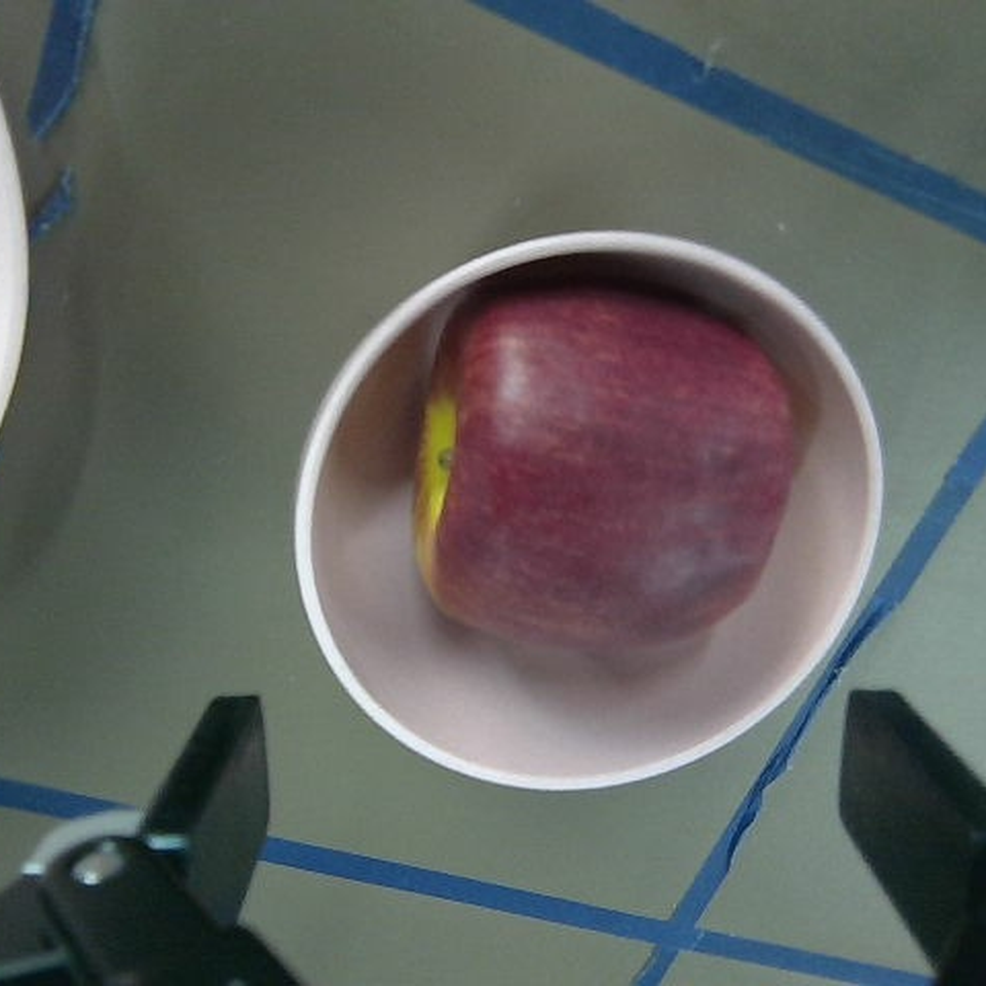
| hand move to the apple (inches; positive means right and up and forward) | +0.5, +1.6, +1.3 |
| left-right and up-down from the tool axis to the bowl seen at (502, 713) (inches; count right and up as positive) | -0.3, -1.1 |
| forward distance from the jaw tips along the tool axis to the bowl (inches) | 2.5 |
